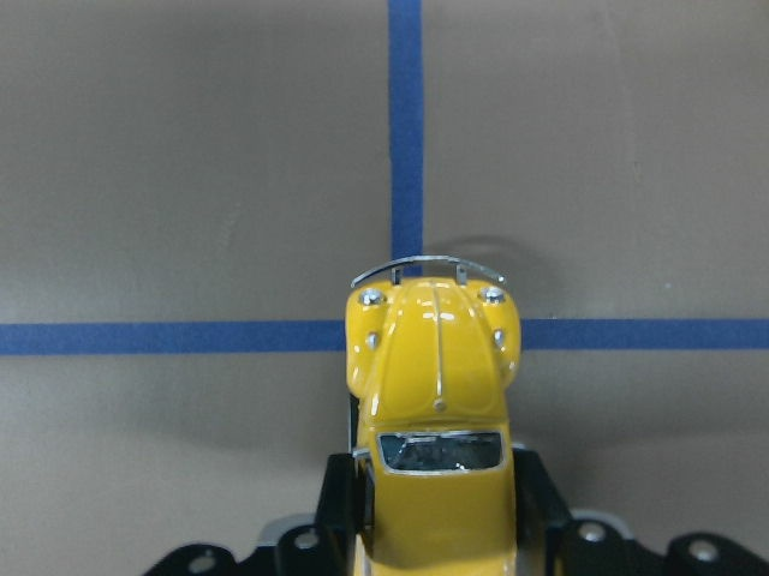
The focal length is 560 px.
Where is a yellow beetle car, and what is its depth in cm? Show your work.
Pixel: (434, 341)
Edges: (357, 415), (507, 415)
Span in the image = 507 - 357 = 150 px
Actual span ≈ 3.9 cm
Depth = focal length × actual span / span in the image = 560 × 3.9 / 150 = 14.6 cm
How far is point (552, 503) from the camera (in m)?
0.13
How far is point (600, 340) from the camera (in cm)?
18.1
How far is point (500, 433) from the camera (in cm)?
13.9
